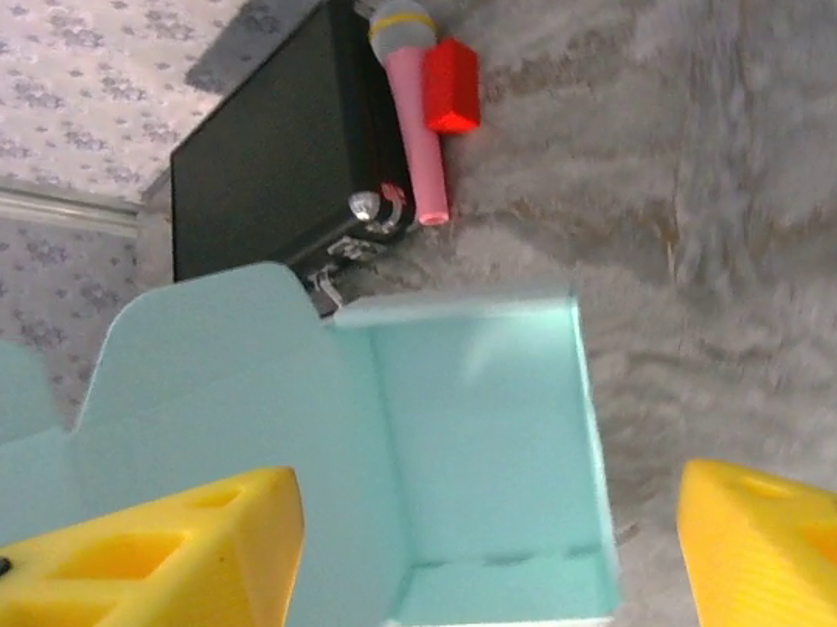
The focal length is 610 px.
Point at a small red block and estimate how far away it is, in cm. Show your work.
Pixel: (451, 86)
Edges: (451, 38), (451, 134)
Size in the image = 134 - 38 = 96 px
True size ~ 6.8 cm
Depth = focal length * true size / size in the image = 610 * 6.8 / 96 = 43.2 cm
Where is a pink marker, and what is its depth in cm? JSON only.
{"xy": [412, 109], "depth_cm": 45.0}
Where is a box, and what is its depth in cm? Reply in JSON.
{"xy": [482, 466], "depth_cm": 29.1}
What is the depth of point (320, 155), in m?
0.458
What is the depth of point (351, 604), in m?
0.252
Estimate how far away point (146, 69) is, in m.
0.659
